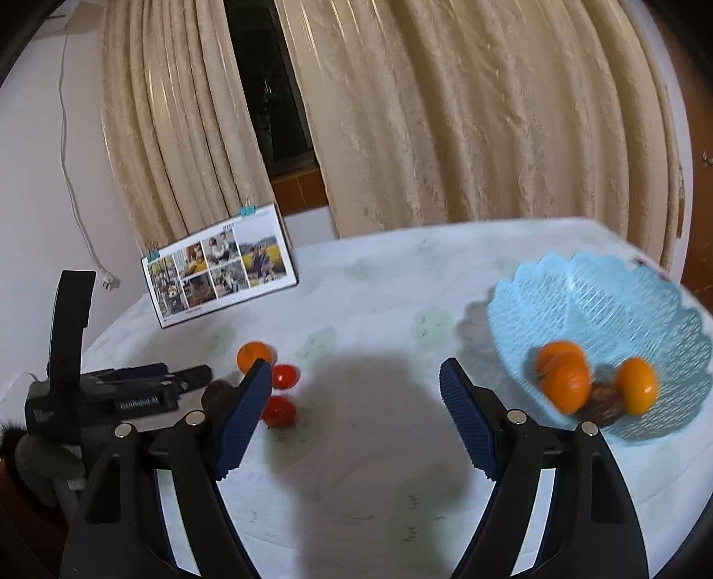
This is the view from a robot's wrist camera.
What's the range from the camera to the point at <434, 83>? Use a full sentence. Seen from the camera, the point at <434, 83> lies at a depth of 47.1cm.
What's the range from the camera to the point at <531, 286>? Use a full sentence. Seen from the camera, the point at <531, 286> lies at a depth of 22.1cm.
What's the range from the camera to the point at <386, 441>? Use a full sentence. Seen from the camera, the point at <386, 441> lies at a depth of 17.4cm.
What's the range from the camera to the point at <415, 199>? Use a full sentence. Seen from the camera, the point at <415, 199> lies at a depth of 59.8cm.
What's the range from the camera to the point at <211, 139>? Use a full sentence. Seen from the camera, the point at <211, 139> lies at a depth of 58.8cm.
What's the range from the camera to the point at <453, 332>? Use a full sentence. Seen from the camera, the point at <453, 332> lies at a depth of 25.7cm.
